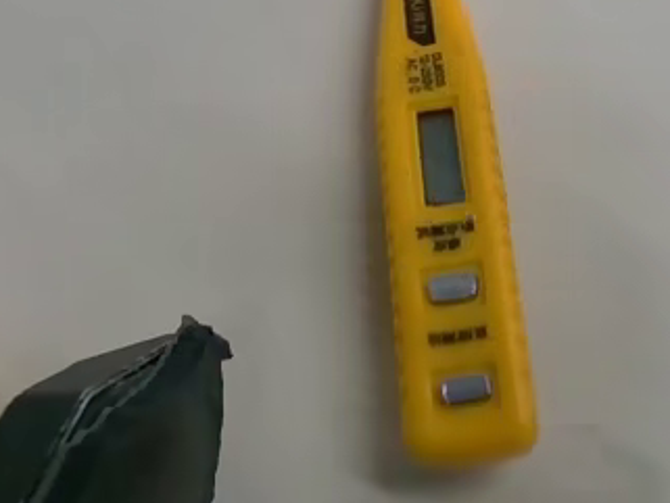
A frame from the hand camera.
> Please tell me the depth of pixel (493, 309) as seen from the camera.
Depth: 11 centimetres.
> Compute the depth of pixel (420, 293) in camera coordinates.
That's 11 centimetres.
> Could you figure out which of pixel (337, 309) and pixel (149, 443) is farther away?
Pixel (337, 309) lies farther out.
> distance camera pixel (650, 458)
11 centimetres or so.
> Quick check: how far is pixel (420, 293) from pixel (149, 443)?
Around 5 centimetres, point to point.
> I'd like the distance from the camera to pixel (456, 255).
It's roughly 11 centimetres from the lens.
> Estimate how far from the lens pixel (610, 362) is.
Close to 11 centimetres.
